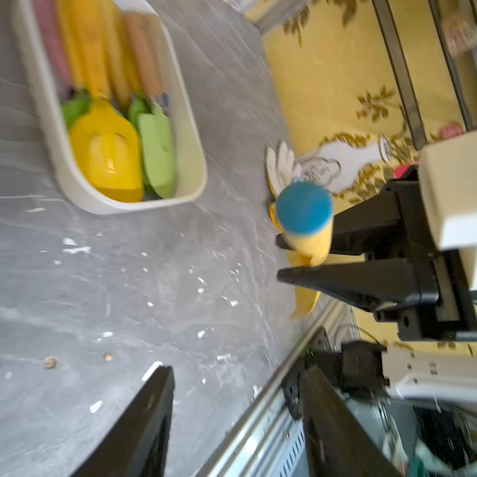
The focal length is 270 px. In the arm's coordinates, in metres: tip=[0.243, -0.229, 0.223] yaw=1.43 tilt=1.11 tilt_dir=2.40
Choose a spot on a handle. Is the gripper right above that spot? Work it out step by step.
Handle: at (134, 18)
Going straight down, the gripper lands at: (44, 357)
Error right in the picture ≈ -0.007 m, after correcting for the viewing angle (in raw pixels, the point is right of the landing spot)
Error up in the picture ≈ 0.310 m
Picture right, in the arm's axes = (cos(yaw), sin(yaw)) = (cos(1.43), sin(1.43)) = (0.140, 0.990)
Picture up, in the arm's axes = (-sin(yaw), cos(yaw)) = (-0.990, 0.140)
Move = error right · picture right + error up · picture up = -0.007 · (0.140, 0.990) + 0.310 · (-0.990, 0.140) = (-0.308, 0.036) m
Target = tip + move = (0.243, -0.229) + (-0.308, 0.036) = (-0.065, -0.193) m
Length of the move = √((-0.308)² + 0.036²) = 0.310 m
Lined up (within 0.02 m)? 0.310 ≥ 0.02, so no
